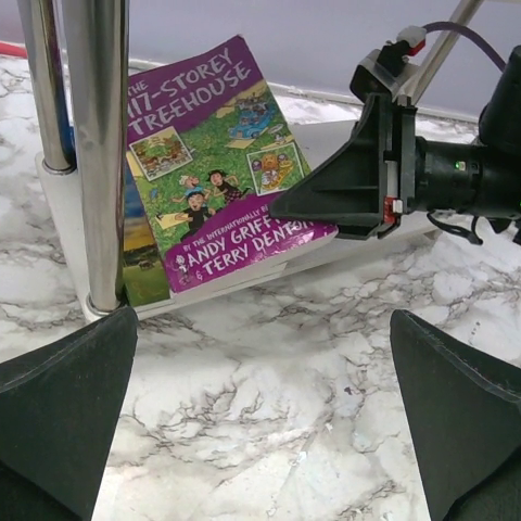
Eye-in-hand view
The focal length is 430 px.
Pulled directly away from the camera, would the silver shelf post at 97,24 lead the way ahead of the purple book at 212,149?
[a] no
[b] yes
a
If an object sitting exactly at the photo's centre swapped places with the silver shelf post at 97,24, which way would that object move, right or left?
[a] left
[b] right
a
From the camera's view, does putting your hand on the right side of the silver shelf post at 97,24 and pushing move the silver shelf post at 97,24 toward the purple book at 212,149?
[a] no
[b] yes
a
